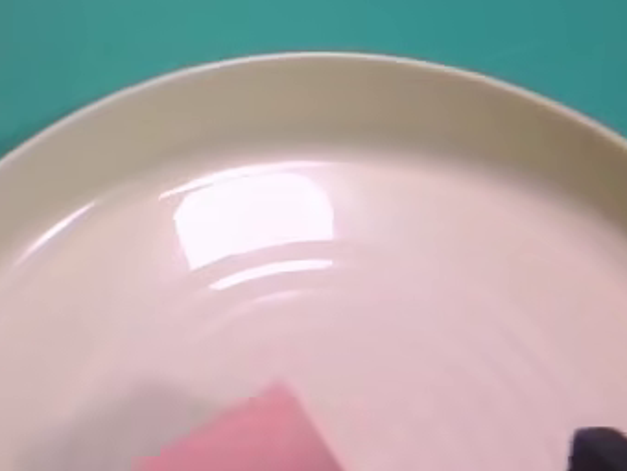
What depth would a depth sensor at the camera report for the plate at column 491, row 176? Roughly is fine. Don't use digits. Twenty-one centimetres.
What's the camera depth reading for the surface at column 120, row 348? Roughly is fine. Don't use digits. Nineteen centimetres.
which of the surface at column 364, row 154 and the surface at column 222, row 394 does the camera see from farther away The surface at column 364, row 154.
